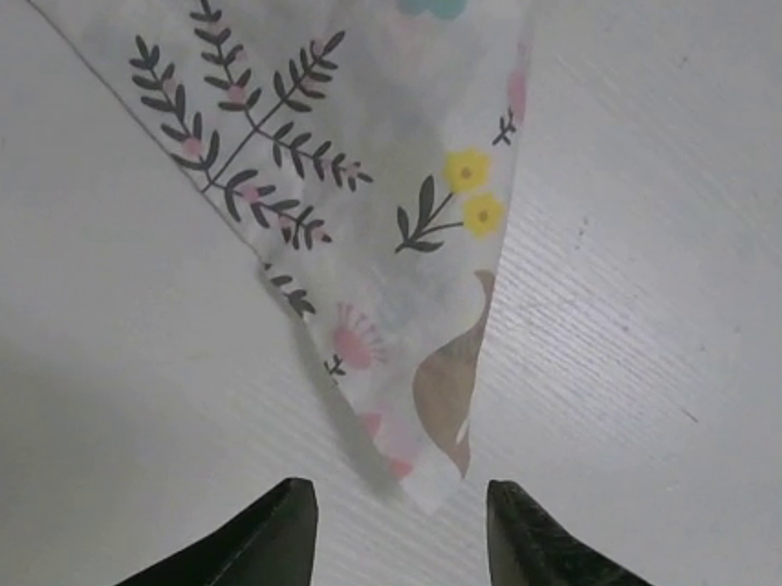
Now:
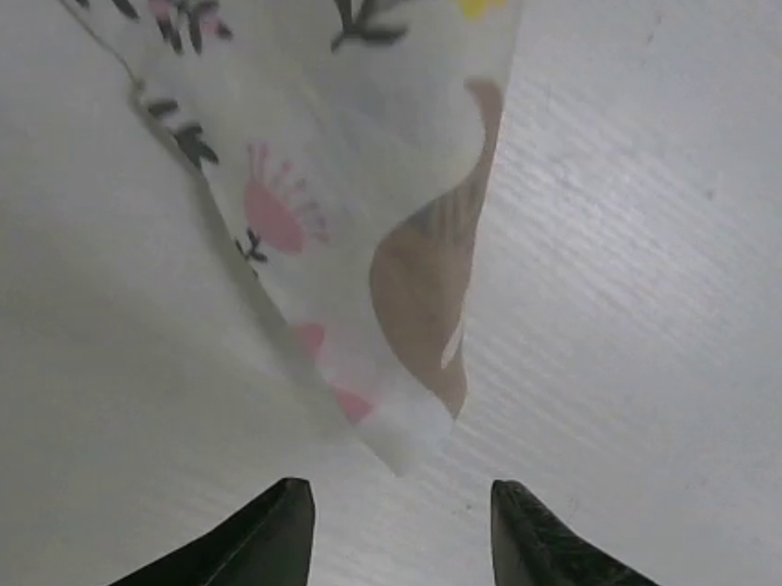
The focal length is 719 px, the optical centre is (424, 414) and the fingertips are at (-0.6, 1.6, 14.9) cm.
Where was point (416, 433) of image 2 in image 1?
[437, 487]
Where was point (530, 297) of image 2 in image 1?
[509, 397]
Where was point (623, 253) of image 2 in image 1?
[570, 368]
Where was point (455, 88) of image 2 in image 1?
[469, 275]
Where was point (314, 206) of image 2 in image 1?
[379, 341]
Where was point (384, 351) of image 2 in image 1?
[420, 432]
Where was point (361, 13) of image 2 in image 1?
[414, 234]
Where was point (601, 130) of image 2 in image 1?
[552, 289]
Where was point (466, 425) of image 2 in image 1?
[468, 487]
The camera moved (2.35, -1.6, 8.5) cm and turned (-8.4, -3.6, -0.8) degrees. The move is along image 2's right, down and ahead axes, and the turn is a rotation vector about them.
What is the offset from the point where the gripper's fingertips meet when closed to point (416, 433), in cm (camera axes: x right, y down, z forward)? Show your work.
Same point in image 1: (437, 487)
Lens distortion: small
Corrected for the turn = (437, 487) rotated by (8.4, 3.6, 0.8) degrees = (482, 382)
Parallax in x = 482 - 416 = 66 px
Pixels from centre = 482 - 424 = 58 px
Depth = (focal length * move right - pixels from centre * move ahead) / parallax = (719 * 2.35 - 58 * 8.5) / 66 = (1689.65 - 493) / 66 = 1196.65 / 66 = 18.1 cm
Right of the camera = (x - centre x) * depth / focal length = (416 - 424) * 18.1 / 719 = -0.2 cm
Down from the camera = (y - centre y) * depth / focal length = (433 - 414) * 18.1 / 719 = 0.5 cm
Offset = (right, down, depth) - fingertips = (-0.2, 0.5, 18.1) - (-0.6, 1.6, 14.9) = (0.4, -1.1, 3.2) cm
Would the fingertips close on that exact spot? no
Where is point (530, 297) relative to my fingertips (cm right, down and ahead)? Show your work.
Same point in image 1: (509, 397)
Lens distortion: small
Corrected for the turn = (509, 397) rotated by (8.4, 3.6, 0.8) degrees = (558, 291)
Parallax in x = 558 - 530 = 28 px
Pixels from centre = 558 - 424 = 134 px
Depth = (focal length * move right - pixels from centre * move ahead) / parallax = (719 * 2.35 - 134 * 8.5) / 28 = (1689.65 - 1139) / 28 = 550.65 / 28 = 19.7 cm
Right of the camera = (x - centre x) * depth / focal length = (530 - 424) * 19.7 / 719 = 2.9 cm
Down from the camera = (y - centre y) * depth / focal length = (297 - 414) * 19.7 / 719 = -3.2 cm
Offset = (right, down, depth) - fingertips = (2.9, -3.2, 19.7) - (-0.6, 1.6, 14.9) = (3.5, -4.8, 4.8) cm
Would the fingertips close on that exact spot? no
